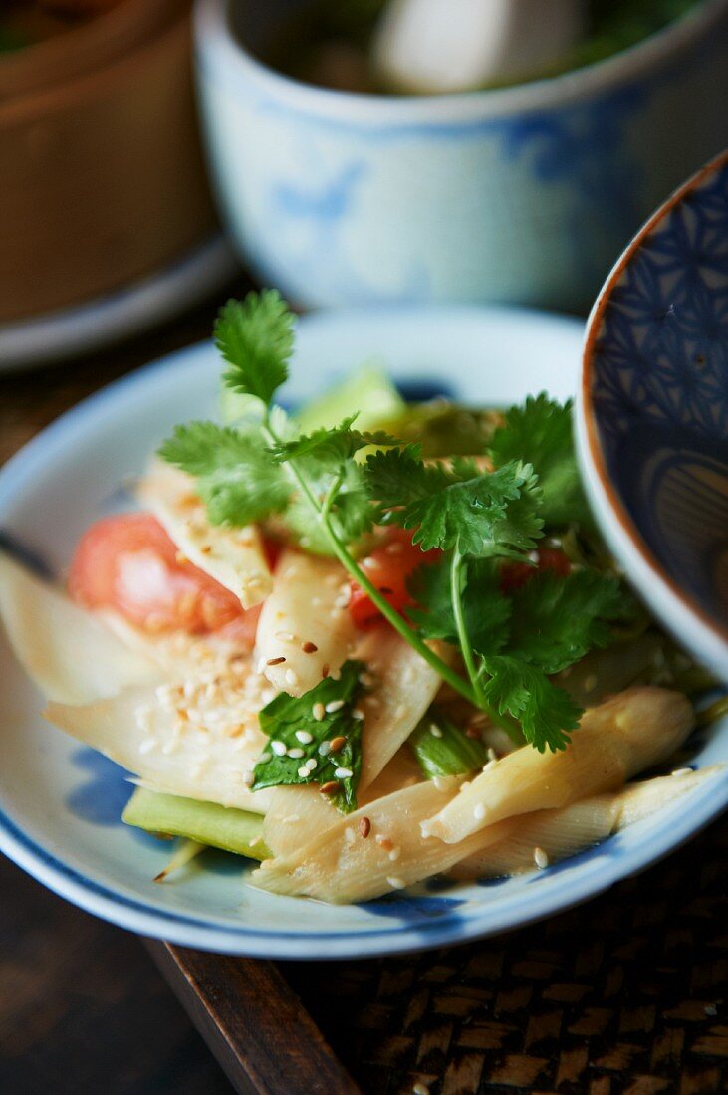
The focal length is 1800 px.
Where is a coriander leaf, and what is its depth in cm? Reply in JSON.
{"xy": [458, 503], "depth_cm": 35.4}
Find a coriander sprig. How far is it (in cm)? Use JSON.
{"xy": [432, 517], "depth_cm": 35.4}
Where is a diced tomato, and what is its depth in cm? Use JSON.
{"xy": [151, 580], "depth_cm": 40.3}
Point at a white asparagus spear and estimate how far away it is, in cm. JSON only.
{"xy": [574, 766], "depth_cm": 35.0}
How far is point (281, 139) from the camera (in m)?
0.449
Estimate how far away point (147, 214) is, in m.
0.506
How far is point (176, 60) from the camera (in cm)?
48.7
